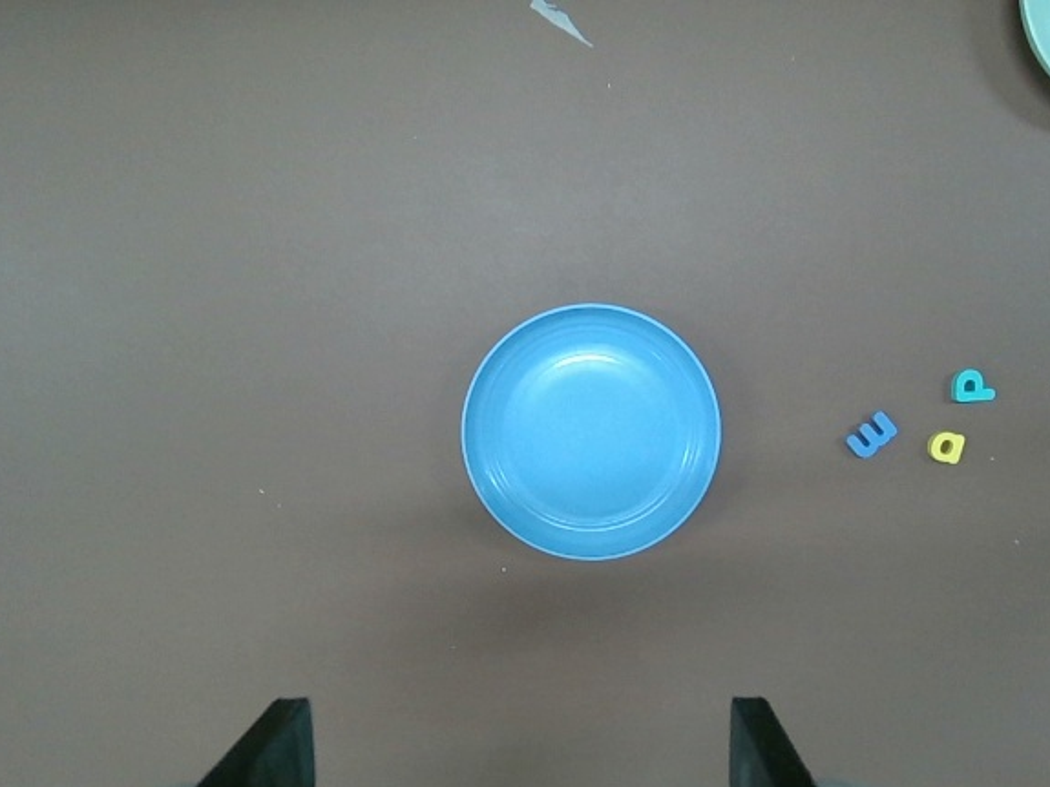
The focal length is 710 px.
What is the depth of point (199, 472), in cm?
56.7
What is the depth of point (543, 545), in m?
0.56
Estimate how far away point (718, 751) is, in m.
0.61
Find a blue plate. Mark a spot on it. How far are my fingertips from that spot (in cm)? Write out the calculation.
Where the fingertips would meet: at (523, 713), depth ≈ 16.4 cm
Blue plate: at (592, 415), depth ≈ 55.5 cm
Ahead = object depth - fingertip depth = 55.5 - 16.4 = 39.1 cm
Right of the fingertips ≈ 2.9 cm
Down from the fingertips ≈ -8.6 cm
Total distance = √(ahead² + right² + down²) = √(39.1² + 2.9² + (-8.6)²) = 40.1 cm
